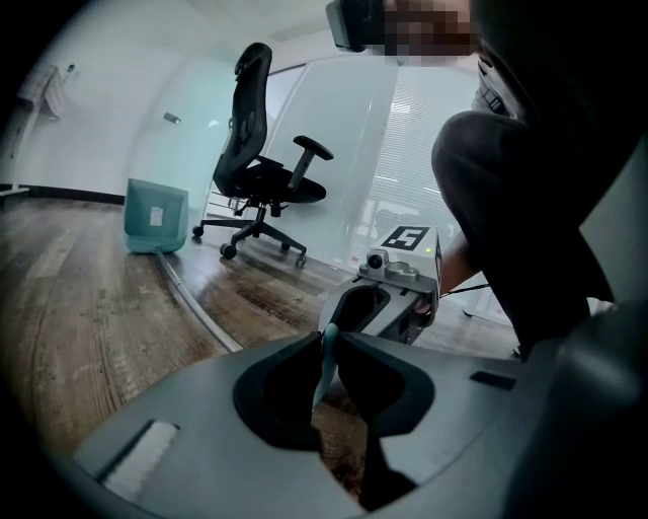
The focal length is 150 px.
[request] how far is the black office chair at (x=258, y=177) from the surface at (x=360, y=174) in real life
[reply] About 0.759 m
[request] Say the depth of the surface at (x=349, y=243).
[reply] About 1.109 m
[request] The black office chair at (x=258, y=177) and the surface at (x=329, y=247): which is further from the camera?
[reply] The surface at (x=329, y=247)
[request] Depth of the surface at (x=375, y=163) from the viewer?
[reply] About 1.010 m
[request] From the camera's point of view, which is nearer: the surface at (x=226, y=193) or the surface at (x=360, y=174)?
[reply] The surface at (x=226, y=193)
[request] Tell me the distance between the camera and the surface at (x=351, y=166).
[reply] About 1.069 m
[request] Work out how far the surface at (x=330, y=177) is from the camera's viewpoint.
[reply] About 1.129 m
